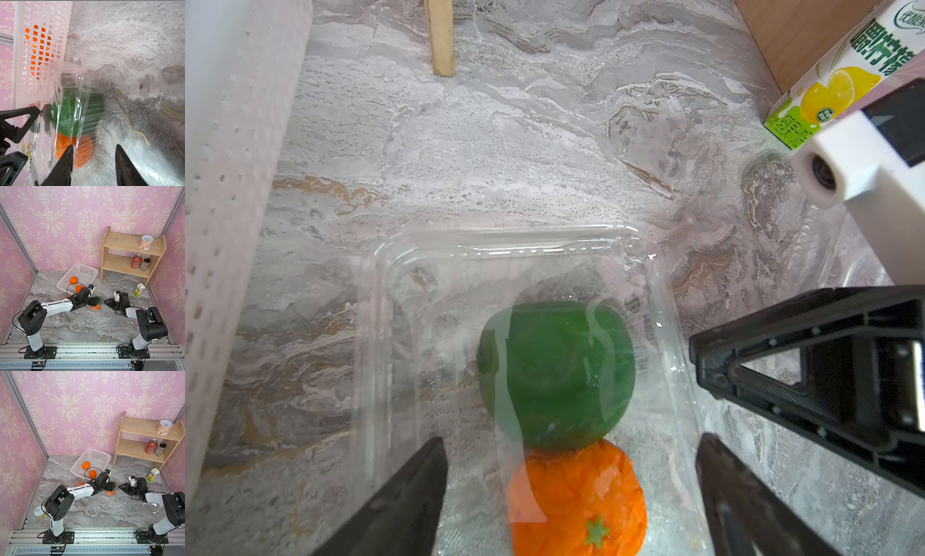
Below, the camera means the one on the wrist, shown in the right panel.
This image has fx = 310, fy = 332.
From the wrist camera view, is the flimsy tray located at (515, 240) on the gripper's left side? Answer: Yes
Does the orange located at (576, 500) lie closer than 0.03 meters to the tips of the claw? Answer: No
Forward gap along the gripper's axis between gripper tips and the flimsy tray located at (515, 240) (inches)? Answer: About 5.1 inches, forward only.
